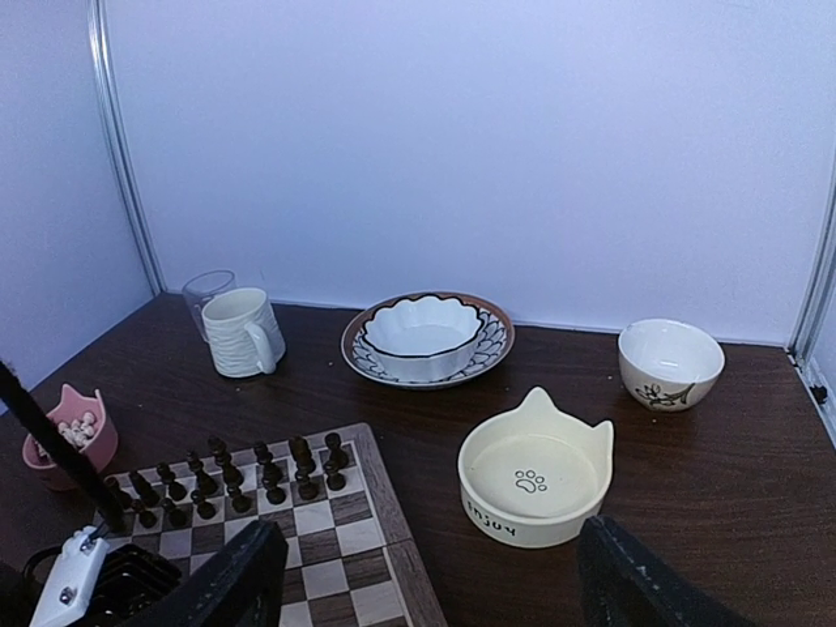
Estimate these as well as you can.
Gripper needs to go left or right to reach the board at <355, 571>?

Left.

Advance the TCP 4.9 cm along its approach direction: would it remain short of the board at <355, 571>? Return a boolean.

True

